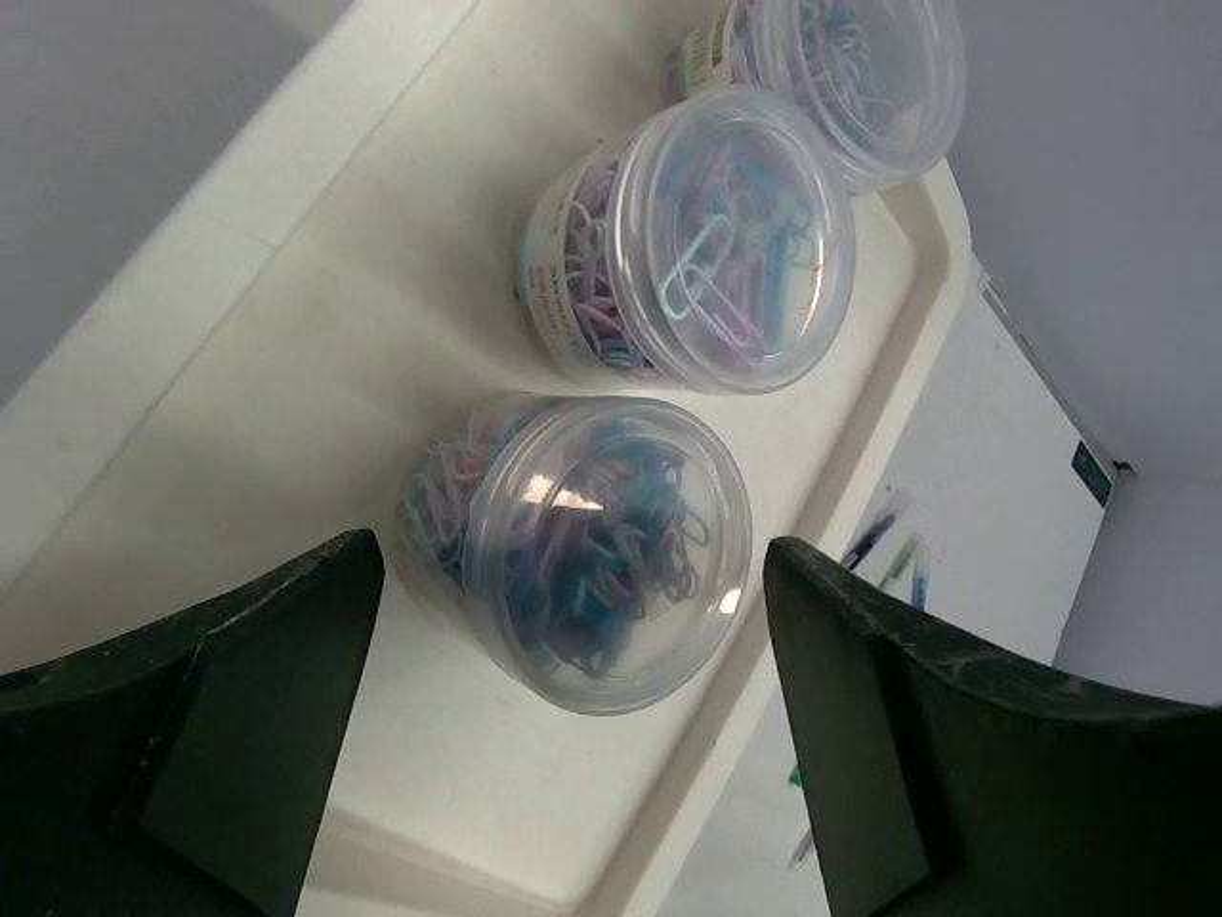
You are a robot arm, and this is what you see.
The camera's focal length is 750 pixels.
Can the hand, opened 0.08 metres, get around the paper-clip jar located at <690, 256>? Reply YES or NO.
YES.
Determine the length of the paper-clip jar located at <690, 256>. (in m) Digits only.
0.074
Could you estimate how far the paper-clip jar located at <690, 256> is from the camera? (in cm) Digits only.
14.0
